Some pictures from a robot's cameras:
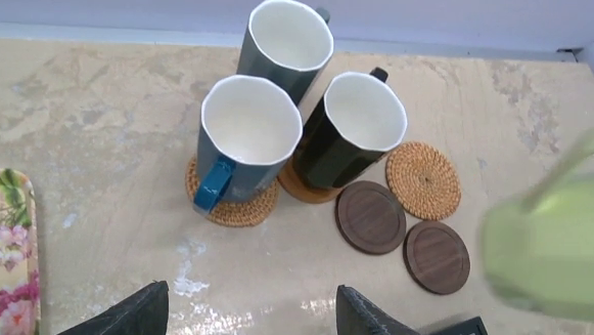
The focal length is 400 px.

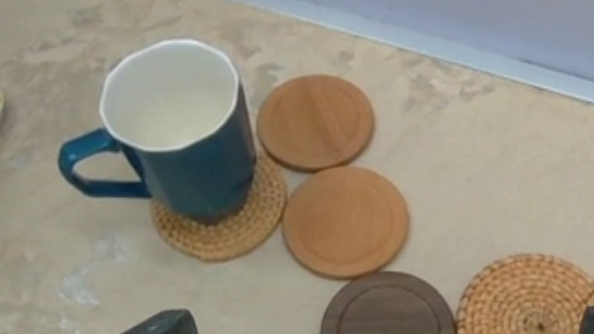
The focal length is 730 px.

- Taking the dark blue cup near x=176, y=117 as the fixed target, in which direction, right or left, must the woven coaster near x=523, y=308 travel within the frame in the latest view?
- Left
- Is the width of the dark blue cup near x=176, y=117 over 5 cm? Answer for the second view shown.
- Yep
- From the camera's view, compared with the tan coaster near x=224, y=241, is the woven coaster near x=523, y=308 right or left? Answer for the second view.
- Right
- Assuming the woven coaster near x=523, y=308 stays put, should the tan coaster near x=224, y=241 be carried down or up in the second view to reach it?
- Down
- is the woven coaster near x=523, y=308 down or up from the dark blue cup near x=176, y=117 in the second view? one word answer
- Down
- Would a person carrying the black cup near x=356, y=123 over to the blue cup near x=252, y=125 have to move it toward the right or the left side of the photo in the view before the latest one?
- Left
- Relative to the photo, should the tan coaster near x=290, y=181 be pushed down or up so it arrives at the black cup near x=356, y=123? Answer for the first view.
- Up
